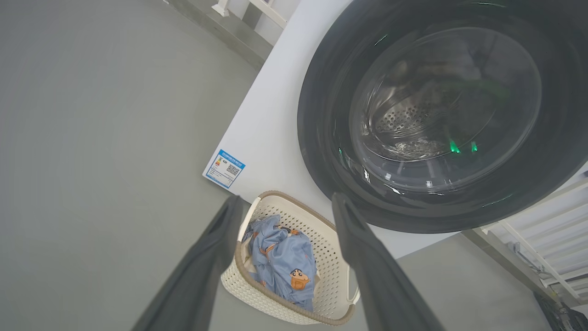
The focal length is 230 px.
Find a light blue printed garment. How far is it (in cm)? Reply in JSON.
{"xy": [285, 263], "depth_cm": 47.5}
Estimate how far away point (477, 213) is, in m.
0.45
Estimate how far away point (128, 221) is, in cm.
43.1
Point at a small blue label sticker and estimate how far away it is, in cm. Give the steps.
Position in the image: (225, 169)
Edge pixels: (213, 162), (236, 177)
Span in the image = sqrt((236 - 213)^2 + (177 - 162)^2) = 27 px
Real span: about 6.4 cm
Distance from the camera = focal length * real span / span in the image = 230 * 6.4 / 27 = 54.5 cm
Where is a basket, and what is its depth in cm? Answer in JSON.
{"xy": [333, 305], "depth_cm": 48.6}
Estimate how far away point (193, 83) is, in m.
0.78
